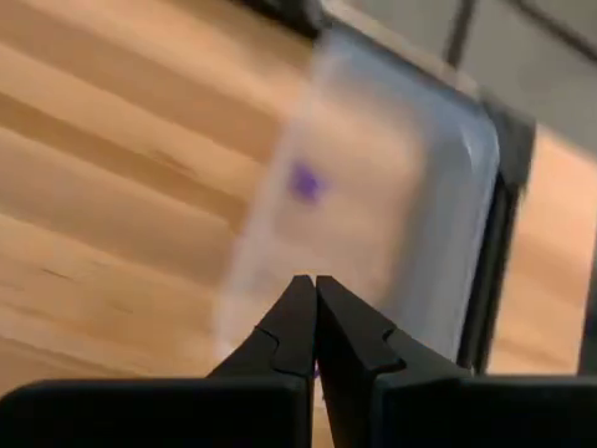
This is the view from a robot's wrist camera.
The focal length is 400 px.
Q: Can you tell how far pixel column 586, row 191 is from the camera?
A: 352 millimeters
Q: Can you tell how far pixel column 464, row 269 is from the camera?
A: 240 millimeters
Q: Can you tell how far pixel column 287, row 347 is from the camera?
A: 67 millimeters
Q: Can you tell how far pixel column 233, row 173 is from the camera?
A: 255 millimeters
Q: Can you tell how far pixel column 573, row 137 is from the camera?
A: 1712 millimeters
